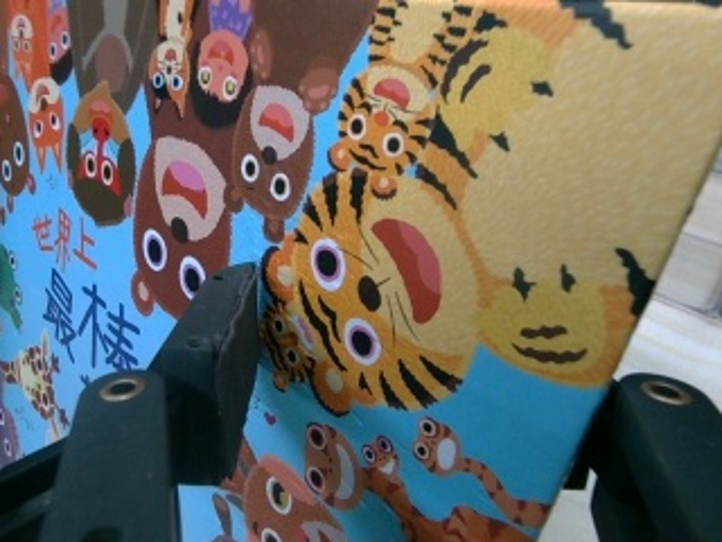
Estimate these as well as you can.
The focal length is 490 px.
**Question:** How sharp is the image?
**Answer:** The image is a little soft and grainy, but the drawings are still clear.

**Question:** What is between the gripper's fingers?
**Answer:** An illustrated book with cartoon animals

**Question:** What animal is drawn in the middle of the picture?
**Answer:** It is a cartoon tiger with its mouth open.

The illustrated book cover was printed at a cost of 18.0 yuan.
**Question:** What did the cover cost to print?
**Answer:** 18.0 yuan

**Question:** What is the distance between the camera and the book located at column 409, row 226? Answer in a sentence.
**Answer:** The book located at column 409, row 226 sits 0.076 meters from the camera.

